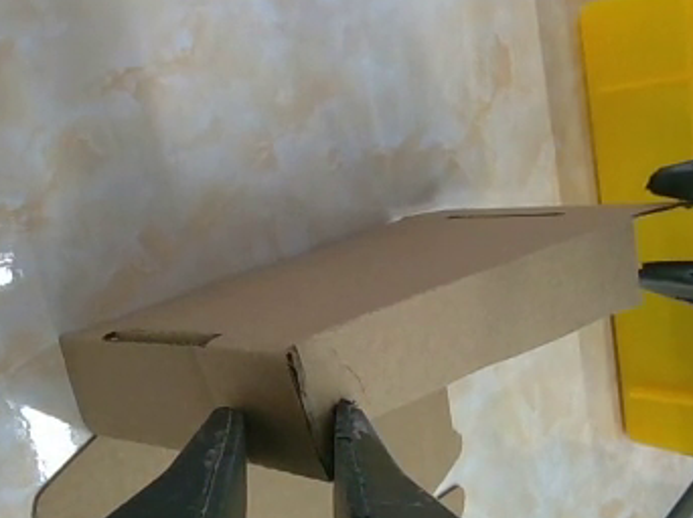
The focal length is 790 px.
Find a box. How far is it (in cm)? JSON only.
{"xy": [398, 310], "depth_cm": 15.3}
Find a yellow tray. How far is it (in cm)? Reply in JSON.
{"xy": [653, 37], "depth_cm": 32.5}
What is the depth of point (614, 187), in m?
0.365
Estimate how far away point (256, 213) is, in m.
0.229
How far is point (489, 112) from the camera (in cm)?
30.9
